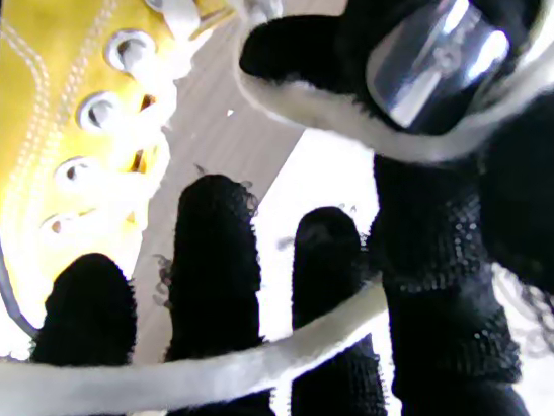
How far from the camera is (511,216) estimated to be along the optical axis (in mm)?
74

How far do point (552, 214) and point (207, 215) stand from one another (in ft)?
0.244

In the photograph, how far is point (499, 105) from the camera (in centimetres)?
8.9

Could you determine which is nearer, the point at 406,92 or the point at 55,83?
the point at 406,92

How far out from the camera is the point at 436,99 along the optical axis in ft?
0.284

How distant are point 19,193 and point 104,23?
0.171ft

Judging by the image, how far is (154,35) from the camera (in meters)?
0.131

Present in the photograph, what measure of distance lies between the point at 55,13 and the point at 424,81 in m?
0.082

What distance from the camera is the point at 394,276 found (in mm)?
109

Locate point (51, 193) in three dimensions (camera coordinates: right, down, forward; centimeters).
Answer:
(-6.1, -0.4, 15.3)

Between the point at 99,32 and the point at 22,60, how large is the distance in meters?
0.018

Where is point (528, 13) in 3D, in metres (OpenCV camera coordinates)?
(0.036, -0.028, 0.079)

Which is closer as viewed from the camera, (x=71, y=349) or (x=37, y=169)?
(x=71, y=349)

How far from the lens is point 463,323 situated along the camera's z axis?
0.107 metres

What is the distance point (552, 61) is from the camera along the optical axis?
0.086 metres

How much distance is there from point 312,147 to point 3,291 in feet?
1.578

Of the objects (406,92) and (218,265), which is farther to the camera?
(218,265)

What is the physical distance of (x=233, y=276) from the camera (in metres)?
0.120

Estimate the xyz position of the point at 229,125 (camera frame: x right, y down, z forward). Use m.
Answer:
(-0.034, -0.060, 0.410)

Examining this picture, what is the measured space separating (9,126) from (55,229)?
3.9 cm

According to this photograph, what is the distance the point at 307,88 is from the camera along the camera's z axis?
115mm
